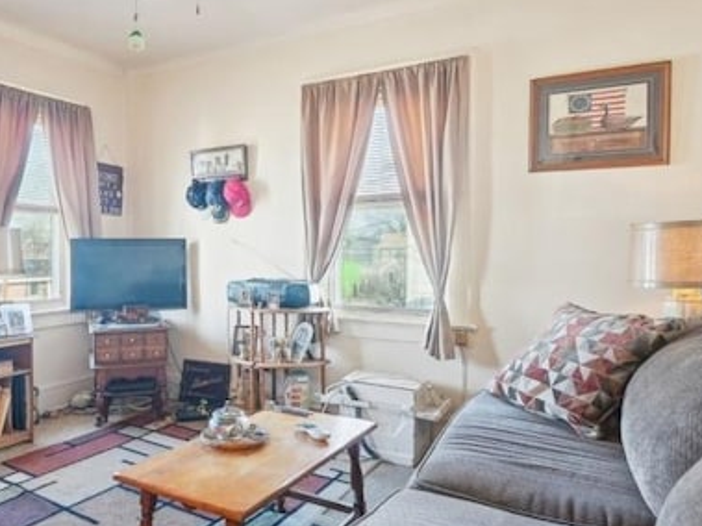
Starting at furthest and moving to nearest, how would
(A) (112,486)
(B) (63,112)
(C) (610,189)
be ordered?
1. (B) (63,112)
2. (C) (610,189)
3. (A) (112,486)

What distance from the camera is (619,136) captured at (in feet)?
10.5

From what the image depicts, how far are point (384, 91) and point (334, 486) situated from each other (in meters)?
2.31

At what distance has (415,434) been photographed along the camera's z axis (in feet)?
10.7

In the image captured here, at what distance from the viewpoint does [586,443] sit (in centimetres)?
203

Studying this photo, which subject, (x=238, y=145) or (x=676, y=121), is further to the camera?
(x=238, y=145)

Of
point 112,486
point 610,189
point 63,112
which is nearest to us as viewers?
point 112,486

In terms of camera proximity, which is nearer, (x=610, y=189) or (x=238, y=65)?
(x=610, y=189)

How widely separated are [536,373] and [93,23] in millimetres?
3310

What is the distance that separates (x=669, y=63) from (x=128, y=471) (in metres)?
3.09

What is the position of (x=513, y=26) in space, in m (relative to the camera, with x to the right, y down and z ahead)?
(0.88, -1.32, 3.39)

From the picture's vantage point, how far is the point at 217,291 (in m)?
4.23

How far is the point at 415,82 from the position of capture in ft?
11.6

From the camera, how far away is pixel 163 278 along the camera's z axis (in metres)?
4.05

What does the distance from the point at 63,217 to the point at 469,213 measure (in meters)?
2.78

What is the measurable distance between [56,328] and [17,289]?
0.40 m

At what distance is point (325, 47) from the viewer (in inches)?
151

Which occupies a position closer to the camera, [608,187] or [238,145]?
[608,187]

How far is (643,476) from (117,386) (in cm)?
327

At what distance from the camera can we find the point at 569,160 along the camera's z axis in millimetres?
3285

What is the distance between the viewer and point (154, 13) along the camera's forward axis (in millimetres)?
3455

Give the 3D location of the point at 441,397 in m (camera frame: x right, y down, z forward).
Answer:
(0.51, 0.79, 3.53)

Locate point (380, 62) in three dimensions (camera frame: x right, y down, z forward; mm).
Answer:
(163, -1262, 3676)
